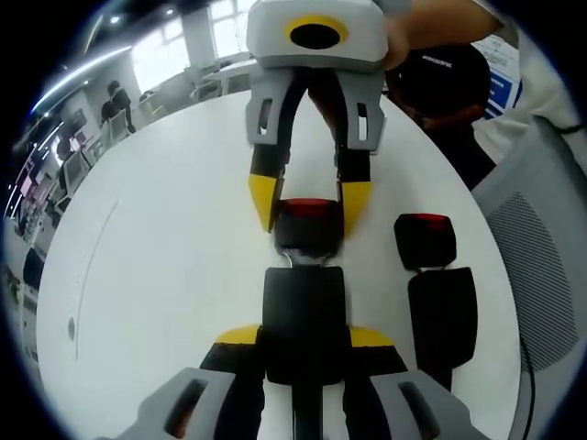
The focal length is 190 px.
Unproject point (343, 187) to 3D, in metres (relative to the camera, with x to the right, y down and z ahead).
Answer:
(0.030, -0.033, 0.136)

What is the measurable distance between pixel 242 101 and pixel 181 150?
0.753 ft

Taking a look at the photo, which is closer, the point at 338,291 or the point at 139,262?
the point at 338,291

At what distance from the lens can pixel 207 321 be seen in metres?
0.130

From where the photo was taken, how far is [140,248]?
0.552 feet

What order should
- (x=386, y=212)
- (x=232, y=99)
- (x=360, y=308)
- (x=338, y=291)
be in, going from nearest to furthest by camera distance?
1. (x=338, y=291)
2. (x=360, y=308)
3. (x=386, y=212)
4. (x=232, y=99)

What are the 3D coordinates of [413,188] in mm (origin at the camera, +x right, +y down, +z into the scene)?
(130, -52, 196)

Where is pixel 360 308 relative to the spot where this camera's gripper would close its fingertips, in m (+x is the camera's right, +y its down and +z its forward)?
(0.041, -0.003, 0.017)

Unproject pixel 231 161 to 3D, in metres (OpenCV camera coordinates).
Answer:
(-0.093, -0.095, 0.235)

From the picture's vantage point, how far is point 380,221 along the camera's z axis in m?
0.173

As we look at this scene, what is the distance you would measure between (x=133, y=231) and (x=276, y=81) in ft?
0.785

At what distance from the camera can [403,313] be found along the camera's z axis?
12.7 centimetres

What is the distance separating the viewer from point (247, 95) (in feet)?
1.387

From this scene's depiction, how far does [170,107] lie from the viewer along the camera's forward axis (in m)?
1.637

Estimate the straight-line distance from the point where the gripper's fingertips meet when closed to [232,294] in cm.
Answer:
6.5

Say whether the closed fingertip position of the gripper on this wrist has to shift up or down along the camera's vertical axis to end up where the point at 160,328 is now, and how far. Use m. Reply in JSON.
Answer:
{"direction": "down", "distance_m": 0.026}

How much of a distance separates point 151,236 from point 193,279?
0.293 ft

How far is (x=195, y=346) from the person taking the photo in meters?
0.118

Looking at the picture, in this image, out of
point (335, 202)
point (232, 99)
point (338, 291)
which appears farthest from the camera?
point (232, 99)

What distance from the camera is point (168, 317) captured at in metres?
0.129

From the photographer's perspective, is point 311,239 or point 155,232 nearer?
point 311,239

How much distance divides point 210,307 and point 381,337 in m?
0.125

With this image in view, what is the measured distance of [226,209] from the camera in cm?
19.0

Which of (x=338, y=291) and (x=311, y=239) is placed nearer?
(x=338, y=291)

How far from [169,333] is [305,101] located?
1.483 feet

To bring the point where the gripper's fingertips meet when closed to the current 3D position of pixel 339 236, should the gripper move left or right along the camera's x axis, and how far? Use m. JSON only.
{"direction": "right", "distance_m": 0.027}

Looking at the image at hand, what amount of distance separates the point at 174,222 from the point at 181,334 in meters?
0.122
